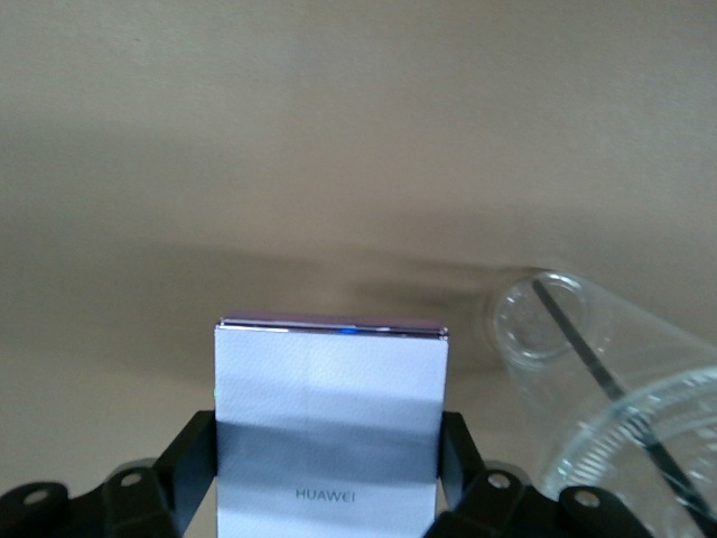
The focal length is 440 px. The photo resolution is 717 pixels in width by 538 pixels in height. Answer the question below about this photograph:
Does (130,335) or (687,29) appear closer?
(687,29)

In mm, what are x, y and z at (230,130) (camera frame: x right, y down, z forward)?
(-71, -76, 235)

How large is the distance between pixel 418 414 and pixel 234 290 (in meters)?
0.162

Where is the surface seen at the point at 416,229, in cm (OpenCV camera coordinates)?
(3.1, -2.4, 24.8)

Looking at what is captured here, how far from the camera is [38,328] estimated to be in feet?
0.911

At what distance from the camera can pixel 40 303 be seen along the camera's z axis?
0.892 ft

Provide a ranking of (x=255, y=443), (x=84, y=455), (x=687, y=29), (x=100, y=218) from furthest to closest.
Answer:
(x=84, y=455) > (x=100, y=218) > (x=687, y=29) > (x=255, y=443)

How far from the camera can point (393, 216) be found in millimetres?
246

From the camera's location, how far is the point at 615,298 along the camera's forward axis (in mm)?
253

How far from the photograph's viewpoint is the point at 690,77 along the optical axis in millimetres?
218

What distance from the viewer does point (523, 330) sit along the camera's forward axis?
0.862 ft

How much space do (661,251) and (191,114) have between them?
0.899ft

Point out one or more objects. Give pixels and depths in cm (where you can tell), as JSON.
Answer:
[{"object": "clear plastic cup", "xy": [611, 388]}, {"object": "phone", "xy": [329, 415], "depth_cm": 13.7}]

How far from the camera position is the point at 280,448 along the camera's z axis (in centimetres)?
13.9

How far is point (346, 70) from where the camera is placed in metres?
0.224

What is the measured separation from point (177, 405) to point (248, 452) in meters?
0.177

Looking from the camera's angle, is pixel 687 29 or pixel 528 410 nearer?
pixel 687 29

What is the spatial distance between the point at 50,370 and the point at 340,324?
0.836 feet
